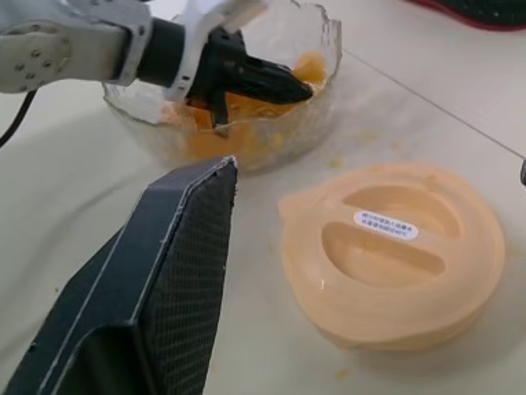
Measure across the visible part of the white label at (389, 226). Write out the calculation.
True span ≈ 3.9 cm
Opposite edges: (354, 215), (417, 235)
Span in pixels = sqrt((417 - 354)^2 + (235 - 215)^2) = 66 px
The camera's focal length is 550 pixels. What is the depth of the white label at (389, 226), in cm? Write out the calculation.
Depth = focal length * true span / span in pixels = 550 * 3.9 / 66 = 32.5 cm
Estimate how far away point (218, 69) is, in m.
0.371
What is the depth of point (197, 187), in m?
0.081
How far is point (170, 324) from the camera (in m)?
0.067
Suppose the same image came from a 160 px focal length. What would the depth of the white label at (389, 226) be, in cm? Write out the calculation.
Depth = focal length * true span / span in pixels = 160 * 3.9 / 66 = 9.5 cm
